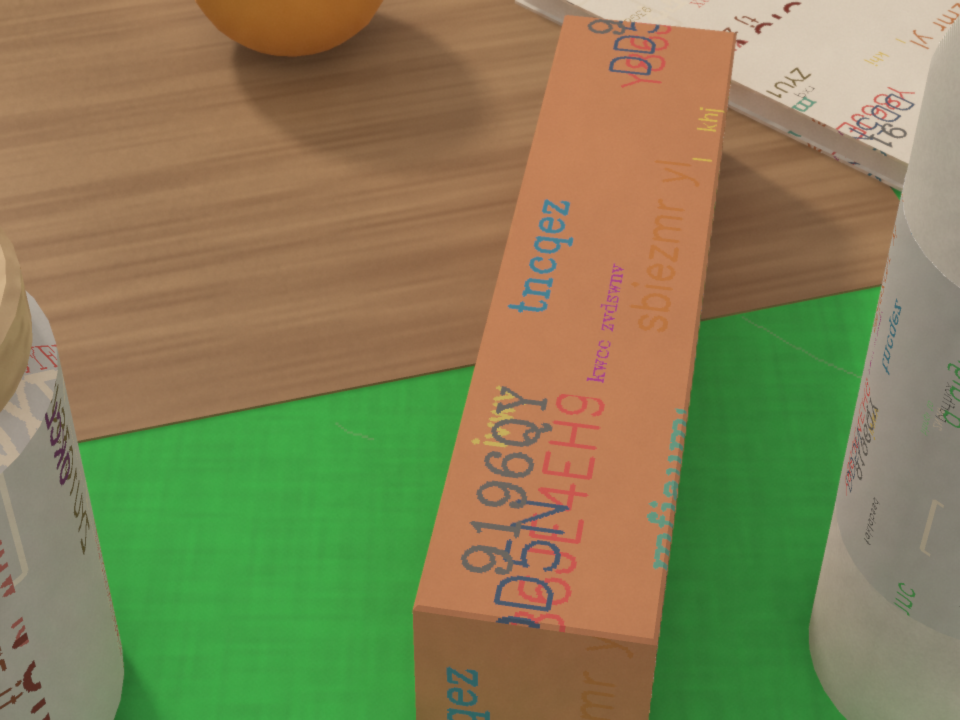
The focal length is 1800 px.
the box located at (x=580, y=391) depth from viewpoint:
36.7 cm.
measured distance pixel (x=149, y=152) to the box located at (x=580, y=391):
17.4 cm.
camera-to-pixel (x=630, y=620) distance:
32.5 cm.
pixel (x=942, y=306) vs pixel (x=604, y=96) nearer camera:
Pixel (x=942, y=306).
